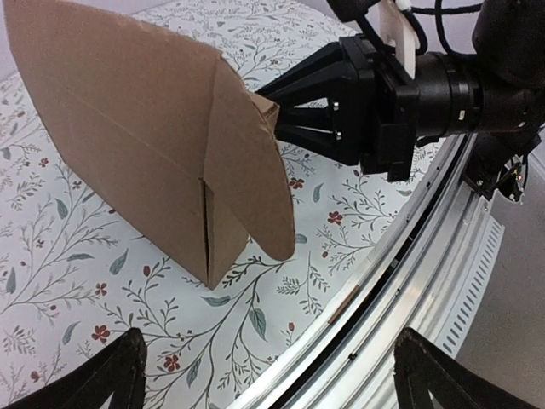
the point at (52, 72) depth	0.150 m
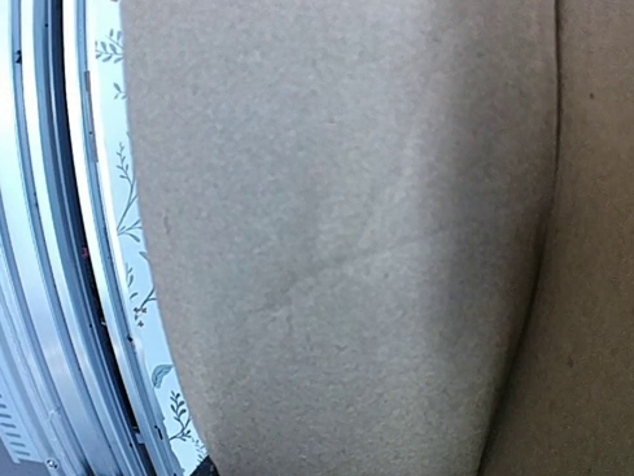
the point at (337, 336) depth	0.067 m
